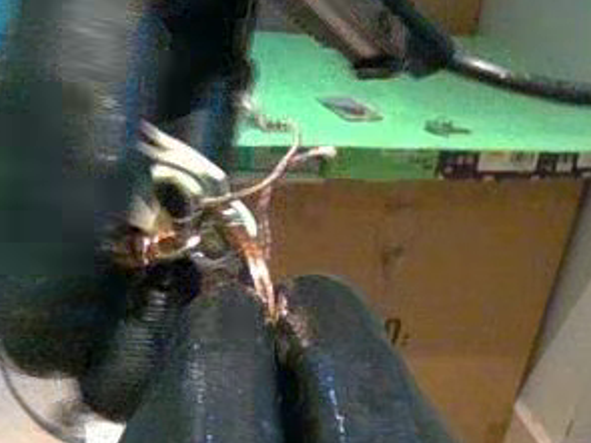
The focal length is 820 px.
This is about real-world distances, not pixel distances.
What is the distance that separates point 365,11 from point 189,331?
3.65 inches

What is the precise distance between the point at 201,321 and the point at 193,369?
0.40 inches

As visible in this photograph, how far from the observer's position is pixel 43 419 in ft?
3.793

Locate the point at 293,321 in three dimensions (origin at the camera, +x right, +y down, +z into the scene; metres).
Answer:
(0.000, 0.010, 0.082)

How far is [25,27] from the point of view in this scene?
0.356ft

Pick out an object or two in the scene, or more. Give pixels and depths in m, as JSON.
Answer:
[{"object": "keys", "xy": [201, 213], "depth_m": 0.113}]

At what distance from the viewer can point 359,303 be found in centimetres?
9.1

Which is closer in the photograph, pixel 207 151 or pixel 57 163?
pixel 57 163

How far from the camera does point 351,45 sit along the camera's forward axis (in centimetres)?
16.1

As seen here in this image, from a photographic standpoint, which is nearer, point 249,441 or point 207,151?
point 249,441

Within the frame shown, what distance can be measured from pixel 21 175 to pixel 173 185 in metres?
0.021

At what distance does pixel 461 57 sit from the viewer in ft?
0.595

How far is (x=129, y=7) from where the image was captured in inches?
4.35

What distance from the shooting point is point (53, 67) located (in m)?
0.104

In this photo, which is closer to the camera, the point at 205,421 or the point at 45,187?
the point at 205,421

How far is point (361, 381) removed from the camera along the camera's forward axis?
0.072 metres

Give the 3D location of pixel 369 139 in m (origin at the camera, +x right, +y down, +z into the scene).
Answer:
(0.084, -0.094, 0.972)

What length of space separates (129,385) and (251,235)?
0.087ft
